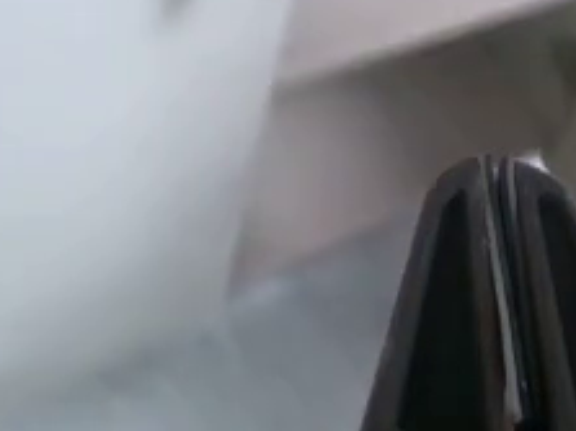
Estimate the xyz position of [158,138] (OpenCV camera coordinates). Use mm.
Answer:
(-62, -38, 436)

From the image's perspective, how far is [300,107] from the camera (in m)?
0.804

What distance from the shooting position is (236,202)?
0.561 m

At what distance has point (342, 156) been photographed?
79.1 centimetres

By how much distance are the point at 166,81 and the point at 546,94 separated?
518 millimetres

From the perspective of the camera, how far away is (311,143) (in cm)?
78.8

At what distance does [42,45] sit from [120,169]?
0.409ft

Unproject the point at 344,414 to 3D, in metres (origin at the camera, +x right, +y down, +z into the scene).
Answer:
(0.057, 0.191, 0.807)

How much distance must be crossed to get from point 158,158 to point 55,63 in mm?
119

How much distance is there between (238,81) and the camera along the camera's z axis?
0.427 metres

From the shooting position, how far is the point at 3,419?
756 millimetres

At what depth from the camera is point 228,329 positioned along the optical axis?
82.5cm

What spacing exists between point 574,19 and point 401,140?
0.198 meters

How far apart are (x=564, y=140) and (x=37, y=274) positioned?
0.517 metres

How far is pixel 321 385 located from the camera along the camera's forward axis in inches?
32.09

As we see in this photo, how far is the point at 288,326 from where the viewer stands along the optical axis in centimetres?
83.5

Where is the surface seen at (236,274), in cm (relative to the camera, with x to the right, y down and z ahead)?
(-3.9, 5.0, 71.9)
